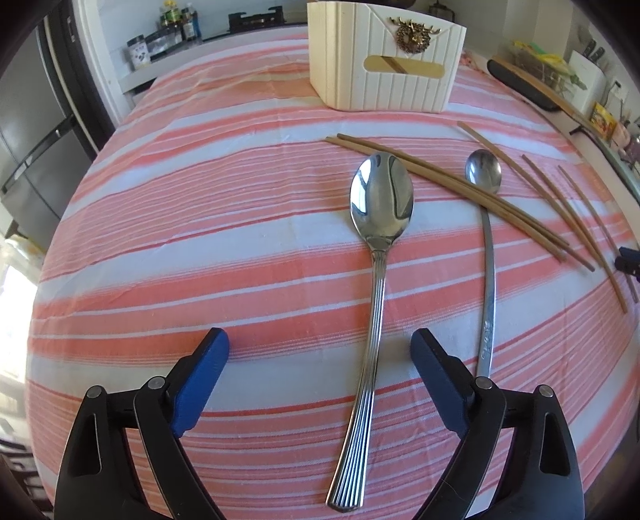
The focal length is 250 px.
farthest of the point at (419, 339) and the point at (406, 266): point at (406, 266)
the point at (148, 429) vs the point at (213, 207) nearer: point at (148, 429)
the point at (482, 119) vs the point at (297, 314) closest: point at (297, 314)
